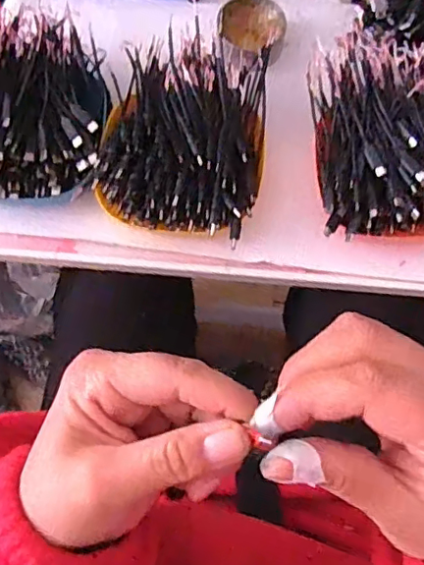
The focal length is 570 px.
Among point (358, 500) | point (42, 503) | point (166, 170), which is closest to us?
point (358, 500)

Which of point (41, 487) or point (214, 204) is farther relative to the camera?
point (214, 204)

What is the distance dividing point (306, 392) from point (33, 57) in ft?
1.383

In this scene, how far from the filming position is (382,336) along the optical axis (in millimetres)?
207

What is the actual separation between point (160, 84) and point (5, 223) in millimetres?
176

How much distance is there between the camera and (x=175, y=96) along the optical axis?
473 millimetres

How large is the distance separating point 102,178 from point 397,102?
0.811 ft

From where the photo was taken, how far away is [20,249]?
49.7 cm

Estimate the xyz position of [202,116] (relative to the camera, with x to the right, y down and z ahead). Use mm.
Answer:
(-7, -134, 467)

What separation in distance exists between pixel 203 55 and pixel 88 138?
0.122 metres

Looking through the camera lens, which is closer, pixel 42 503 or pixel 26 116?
pixel 42 503

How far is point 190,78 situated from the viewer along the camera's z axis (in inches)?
19.04

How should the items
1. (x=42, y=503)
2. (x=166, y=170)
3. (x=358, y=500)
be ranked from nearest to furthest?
(x=358, y=500) < (x=42, y=503) < (x=166, y=170)

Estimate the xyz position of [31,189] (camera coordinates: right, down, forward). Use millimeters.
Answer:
(-148, -76, 474)

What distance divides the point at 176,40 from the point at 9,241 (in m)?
0.223

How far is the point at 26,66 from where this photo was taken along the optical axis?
0.493 metres

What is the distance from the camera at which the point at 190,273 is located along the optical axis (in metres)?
0.482

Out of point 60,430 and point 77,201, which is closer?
point 60,430

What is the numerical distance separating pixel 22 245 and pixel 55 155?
0.087 meters

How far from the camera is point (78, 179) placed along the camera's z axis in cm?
47.8

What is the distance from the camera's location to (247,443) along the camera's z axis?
211 mm

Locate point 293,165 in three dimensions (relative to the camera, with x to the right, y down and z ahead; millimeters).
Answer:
(80, -113, 555)

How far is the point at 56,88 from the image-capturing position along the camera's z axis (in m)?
0.485
